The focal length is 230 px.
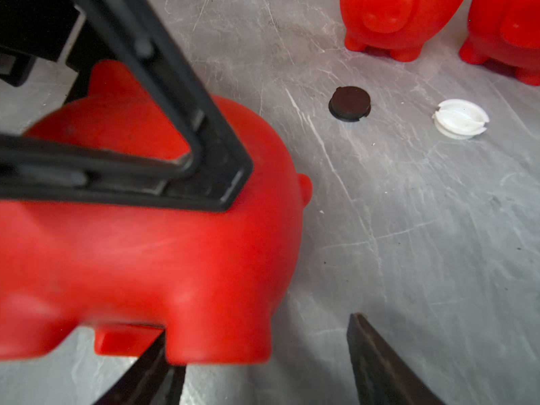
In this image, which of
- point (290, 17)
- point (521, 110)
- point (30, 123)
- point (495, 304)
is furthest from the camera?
point (290, 17)

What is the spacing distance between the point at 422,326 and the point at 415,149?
0.115 metres

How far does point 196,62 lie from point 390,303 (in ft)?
0.910

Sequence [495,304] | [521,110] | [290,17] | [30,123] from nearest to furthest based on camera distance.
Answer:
[495,304], [521,110], [30,123], [290,17]

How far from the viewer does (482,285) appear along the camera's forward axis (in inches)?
5.03

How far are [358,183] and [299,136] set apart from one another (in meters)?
0.061

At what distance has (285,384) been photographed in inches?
4.58

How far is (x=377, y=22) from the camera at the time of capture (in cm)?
17.8

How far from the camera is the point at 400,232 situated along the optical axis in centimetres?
14.5

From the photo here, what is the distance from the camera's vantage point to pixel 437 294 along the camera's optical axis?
0.128 metres

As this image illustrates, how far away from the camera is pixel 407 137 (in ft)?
0.585

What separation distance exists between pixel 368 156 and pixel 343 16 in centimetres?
13.2

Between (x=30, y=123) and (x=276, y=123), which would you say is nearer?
(x=276, y=123)

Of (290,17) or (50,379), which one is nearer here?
(50,379)

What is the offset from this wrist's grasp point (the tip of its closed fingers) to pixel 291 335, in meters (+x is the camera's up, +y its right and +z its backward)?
(-0.019, 0.011, -0.030)

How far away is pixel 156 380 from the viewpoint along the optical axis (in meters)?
0.069

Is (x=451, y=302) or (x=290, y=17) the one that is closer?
(x=451, y=302)

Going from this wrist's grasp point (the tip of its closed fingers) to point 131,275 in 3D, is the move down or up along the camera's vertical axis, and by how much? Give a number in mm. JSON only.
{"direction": "up", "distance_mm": 32}

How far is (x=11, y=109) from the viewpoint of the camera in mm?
245

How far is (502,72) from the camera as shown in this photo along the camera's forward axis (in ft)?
0.659

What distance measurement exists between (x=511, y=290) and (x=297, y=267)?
0.116 m

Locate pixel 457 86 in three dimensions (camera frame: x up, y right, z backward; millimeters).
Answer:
(95, 165, -198)

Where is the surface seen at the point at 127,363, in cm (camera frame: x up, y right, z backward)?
(-8.3, -7.9, -12.7)

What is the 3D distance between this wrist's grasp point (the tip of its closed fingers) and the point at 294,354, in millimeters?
39

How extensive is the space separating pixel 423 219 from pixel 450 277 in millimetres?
34

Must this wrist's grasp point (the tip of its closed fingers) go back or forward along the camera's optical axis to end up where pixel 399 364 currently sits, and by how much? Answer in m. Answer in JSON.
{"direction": "back", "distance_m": 0.028}

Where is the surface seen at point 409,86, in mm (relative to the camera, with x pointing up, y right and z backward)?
(98, 126, -203)
